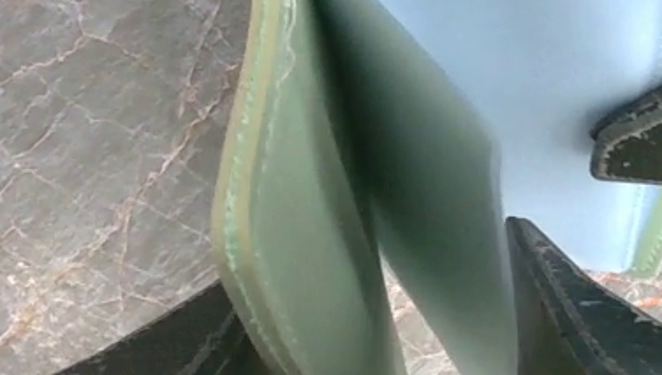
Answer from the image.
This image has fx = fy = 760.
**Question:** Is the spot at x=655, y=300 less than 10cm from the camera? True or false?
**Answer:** False.

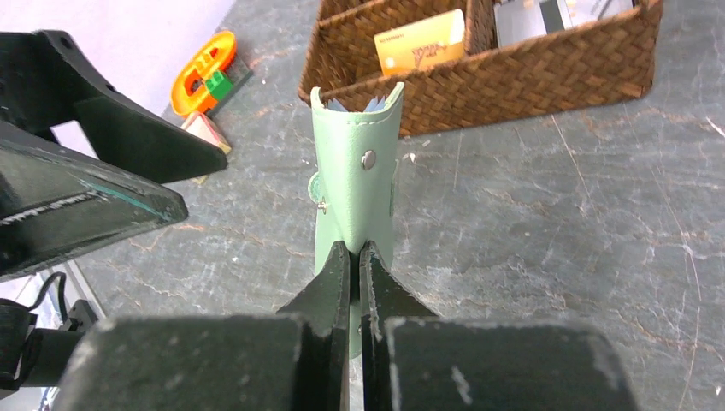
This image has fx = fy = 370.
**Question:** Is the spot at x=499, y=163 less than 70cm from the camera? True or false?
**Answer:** True.

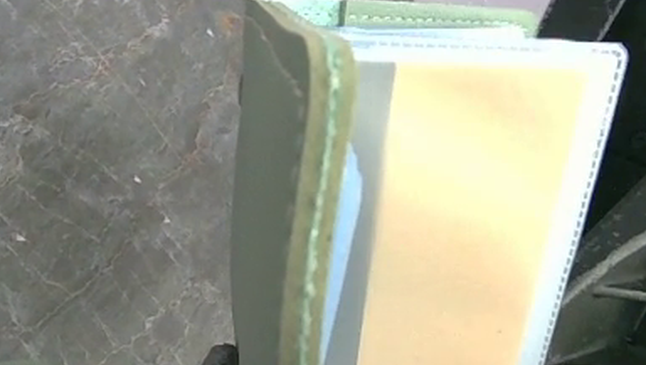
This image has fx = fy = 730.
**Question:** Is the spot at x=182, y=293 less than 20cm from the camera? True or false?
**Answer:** False.

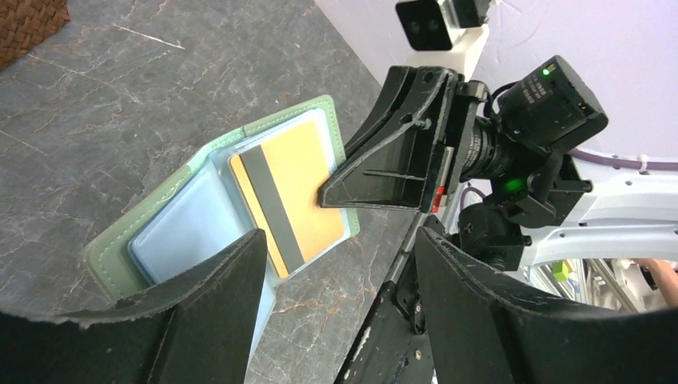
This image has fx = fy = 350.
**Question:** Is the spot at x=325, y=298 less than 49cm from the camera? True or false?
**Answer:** True.

